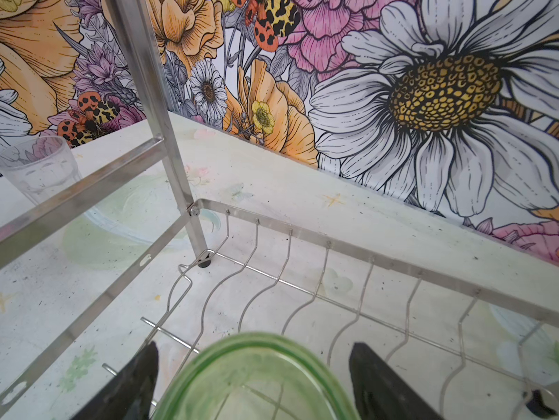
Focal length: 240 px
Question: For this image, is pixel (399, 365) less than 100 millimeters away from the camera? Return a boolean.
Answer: false

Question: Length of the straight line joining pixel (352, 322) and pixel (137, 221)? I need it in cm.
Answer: 30.5 centimeters

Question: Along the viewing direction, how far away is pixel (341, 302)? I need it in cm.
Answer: 24.6 centimeters

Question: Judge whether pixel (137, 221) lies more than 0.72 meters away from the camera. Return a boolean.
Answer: false

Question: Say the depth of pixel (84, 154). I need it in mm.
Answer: 460 millimeters

